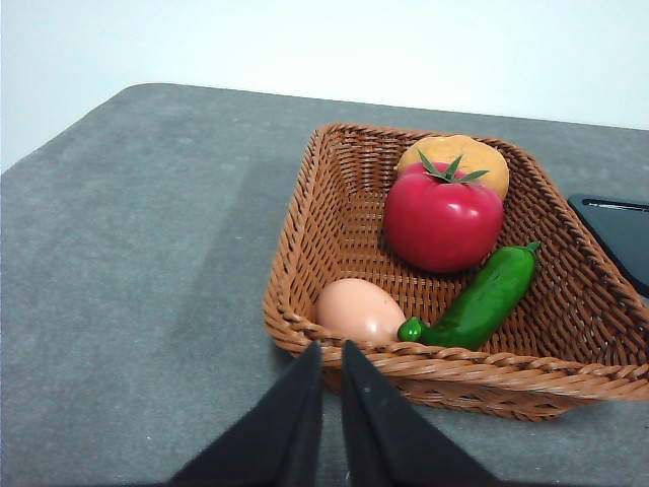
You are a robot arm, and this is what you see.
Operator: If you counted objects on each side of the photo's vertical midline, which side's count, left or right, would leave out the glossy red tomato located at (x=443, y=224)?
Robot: Left.
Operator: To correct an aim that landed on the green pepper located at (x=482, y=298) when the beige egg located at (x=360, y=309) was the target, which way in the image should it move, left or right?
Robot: Left.
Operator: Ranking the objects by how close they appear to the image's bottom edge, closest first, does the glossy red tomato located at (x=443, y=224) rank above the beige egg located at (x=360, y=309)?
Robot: No.
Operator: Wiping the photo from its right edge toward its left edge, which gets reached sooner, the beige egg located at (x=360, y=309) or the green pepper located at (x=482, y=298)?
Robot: The green pepper.
